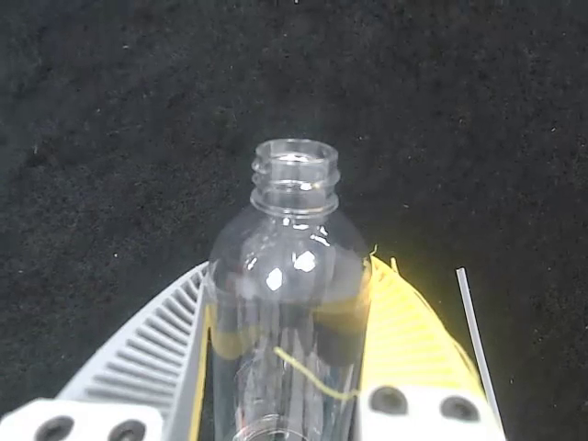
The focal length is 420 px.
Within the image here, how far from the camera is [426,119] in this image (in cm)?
18.2

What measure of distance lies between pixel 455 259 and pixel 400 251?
1.00 inches

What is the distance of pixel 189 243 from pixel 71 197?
4.6cm

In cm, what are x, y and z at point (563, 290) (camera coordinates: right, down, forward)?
(12.7, 3.4, 18.9)

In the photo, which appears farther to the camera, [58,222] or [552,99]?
[552,99]

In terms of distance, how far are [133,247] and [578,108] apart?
208 millimetres

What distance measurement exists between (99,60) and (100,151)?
1.36 inches

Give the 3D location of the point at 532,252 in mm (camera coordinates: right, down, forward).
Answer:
(111, 16, 187)

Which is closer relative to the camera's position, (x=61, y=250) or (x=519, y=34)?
(x=61, y=250)

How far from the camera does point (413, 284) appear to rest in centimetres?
17.6

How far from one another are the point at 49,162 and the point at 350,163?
0.116 m

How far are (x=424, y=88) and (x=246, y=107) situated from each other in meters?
0.078

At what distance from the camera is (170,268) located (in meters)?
0.159

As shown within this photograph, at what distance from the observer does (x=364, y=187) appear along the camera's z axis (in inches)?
6.89

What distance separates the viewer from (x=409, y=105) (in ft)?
0.592

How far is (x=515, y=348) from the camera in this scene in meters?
0.183

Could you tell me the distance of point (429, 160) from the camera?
18.1 cm

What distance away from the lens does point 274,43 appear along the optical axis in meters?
0.171

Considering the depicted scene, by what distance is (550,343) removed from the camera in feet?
0.612

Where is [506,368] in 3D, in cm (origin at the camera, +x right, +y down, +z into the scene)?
(9.7, 6.7, 18.2)
